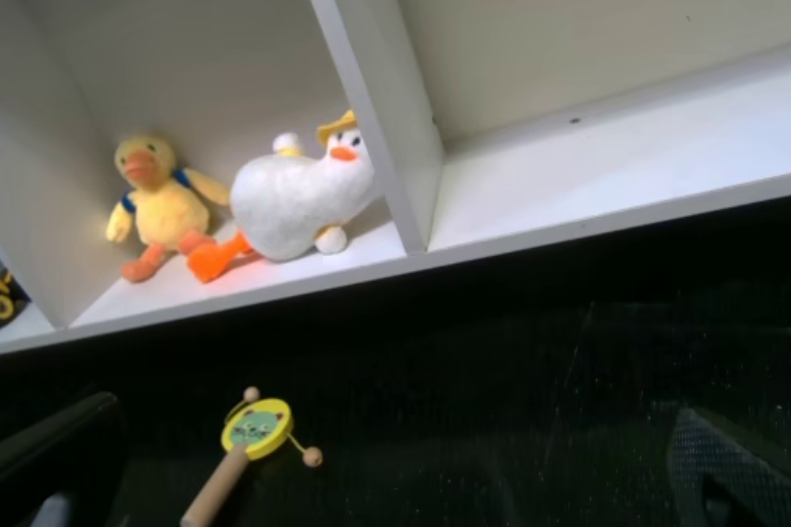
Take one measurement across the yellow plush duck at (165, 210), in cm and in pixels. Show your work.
Actual span ≈ 8.9 cm
Edge pixels: (115, 205), (211, 216)
Span in the image = √((211 − 115)² + (216 − 205)²) = 97 px
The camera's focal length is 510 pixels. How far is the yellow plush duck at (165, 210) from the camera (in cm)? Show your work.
Depth = focal length × actual span ÷ span in the image = 510 × 8.9 ÷ 97 = 46.8 cm
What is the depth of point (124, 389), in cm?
48.6
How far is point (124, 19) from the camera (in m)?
0.45
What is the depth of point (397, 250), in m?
0.33
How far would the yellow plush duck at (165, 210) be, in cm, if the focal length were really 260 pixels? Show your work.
Depth = focal length × actual span ÷ span in the image = 260 × 8.9 ÷ 97 = 23.9 cm
